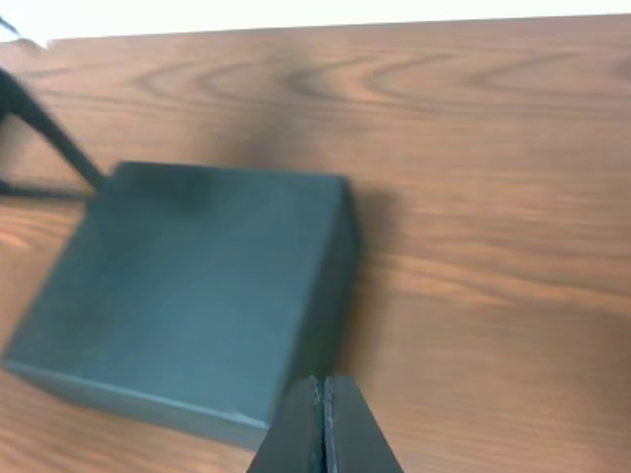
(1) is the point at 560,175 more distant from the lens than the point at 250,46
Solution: no
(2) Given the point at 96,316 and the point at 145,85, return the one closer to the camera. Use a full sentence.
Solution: Comparing the point at 96,316 and the point at 145,85, the smaller distance from the camera belongs to the point at 96,316.
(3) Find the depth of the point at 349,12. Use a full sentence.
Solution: The z-distance from the camera to the point at 349,12 is 61.6 centimetres.
